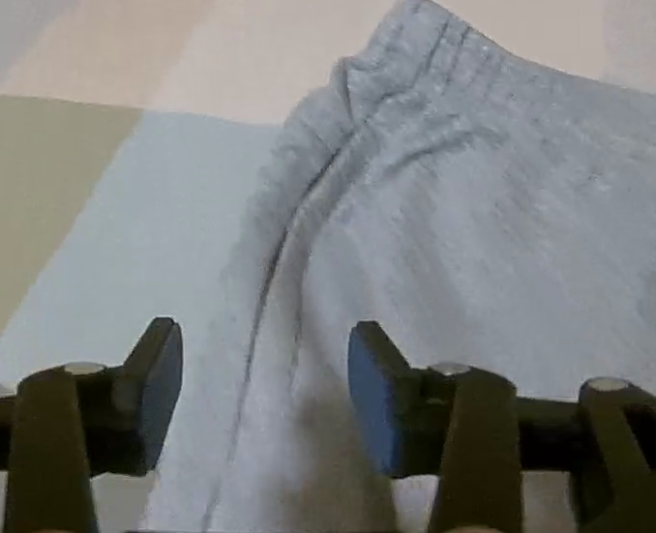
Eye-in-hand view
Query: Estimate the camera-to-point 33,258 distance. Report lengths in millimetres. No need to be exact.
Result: 323mm
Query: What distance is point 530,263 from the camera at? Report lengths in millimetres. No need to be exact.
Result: 253mm
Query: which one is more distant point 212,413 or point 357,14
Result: Point 357,14
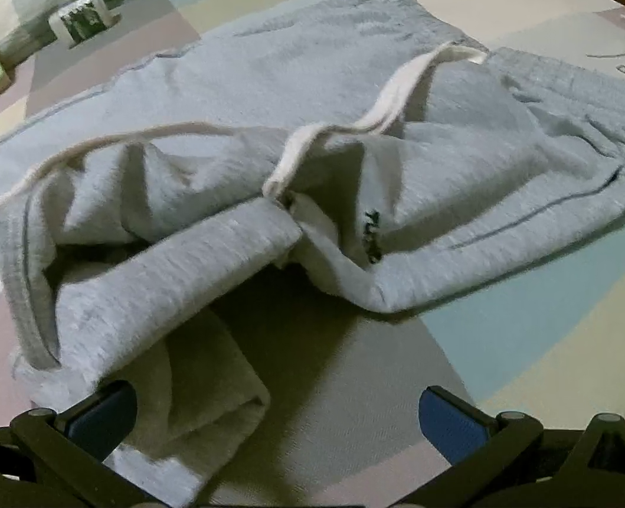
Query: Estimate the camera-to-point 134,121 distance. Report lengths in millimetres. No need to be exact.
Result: 371mm
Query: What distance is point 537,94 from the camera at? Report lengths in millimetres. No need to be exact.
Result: 262mm
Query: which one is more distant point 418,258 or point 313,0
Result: Point 313,0
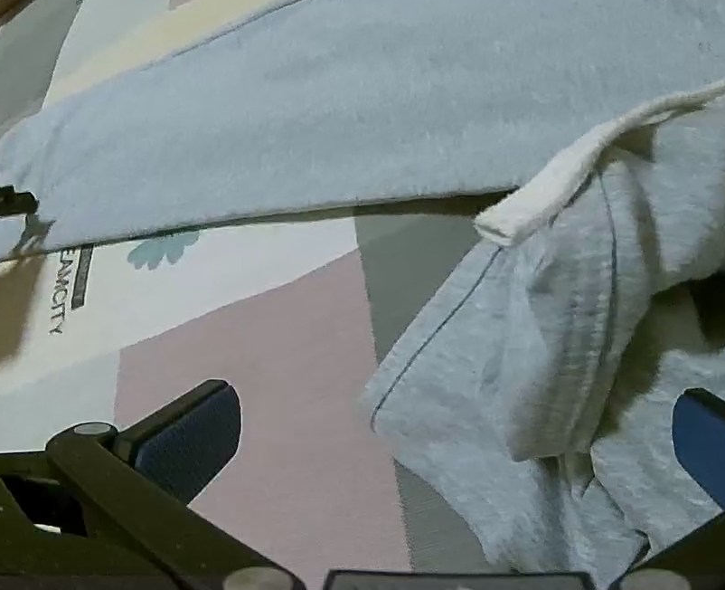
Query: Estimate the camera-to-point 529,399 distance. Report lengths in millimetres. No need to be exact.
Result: 160mm
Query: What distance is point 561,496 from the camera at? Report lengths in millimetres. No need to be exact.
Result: 217mm
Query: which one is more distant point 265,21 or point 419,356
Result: Point 265,21
